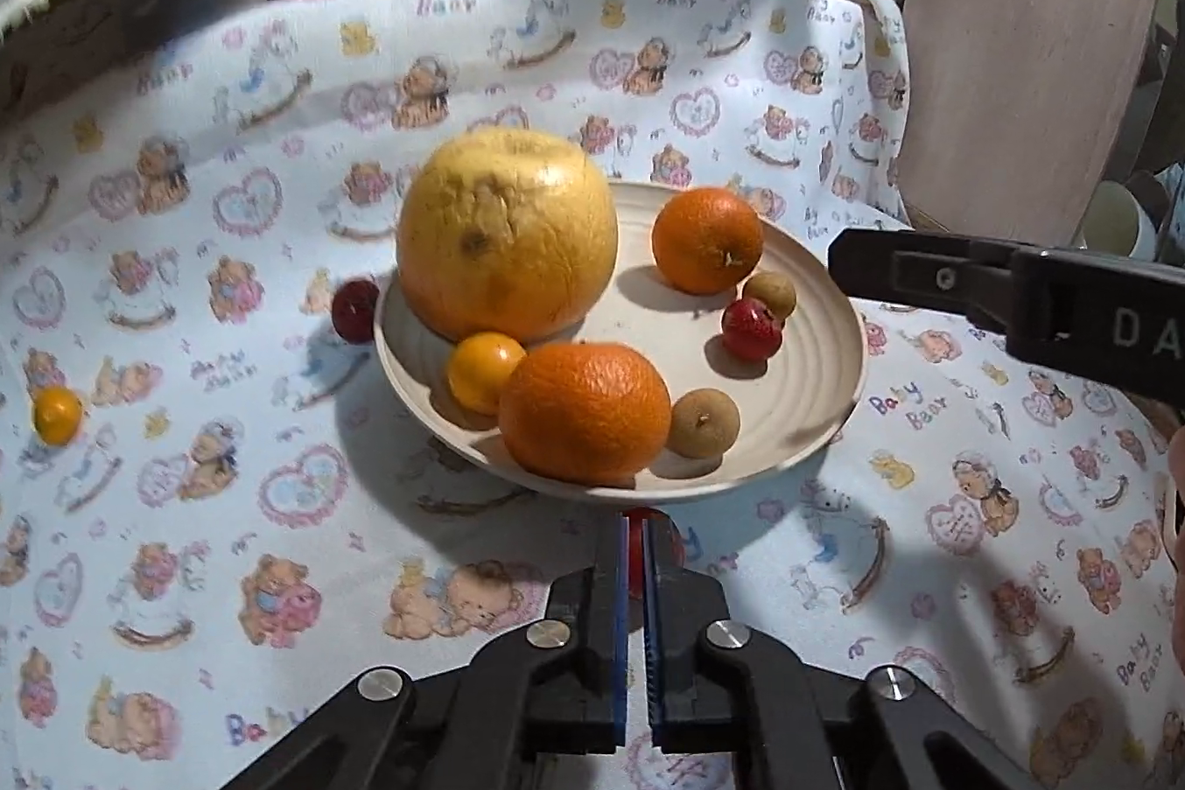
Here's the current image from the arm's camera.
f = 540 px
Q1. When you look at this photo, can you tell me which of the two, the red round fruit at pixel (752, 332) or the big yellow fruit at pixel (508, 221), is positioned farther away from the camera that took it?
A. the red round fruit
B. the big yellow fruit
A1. A

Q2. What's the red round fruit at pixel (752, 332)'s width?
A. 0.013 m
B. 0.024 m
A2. B

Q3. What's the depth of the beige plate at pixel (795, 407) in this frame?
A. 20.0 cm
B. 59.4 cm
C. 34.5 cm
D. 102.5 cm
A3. A

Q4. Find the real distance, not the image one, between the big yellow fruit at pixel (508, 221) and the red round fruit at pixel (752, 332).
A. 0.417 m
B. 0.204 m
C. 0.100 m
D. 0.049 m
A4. C

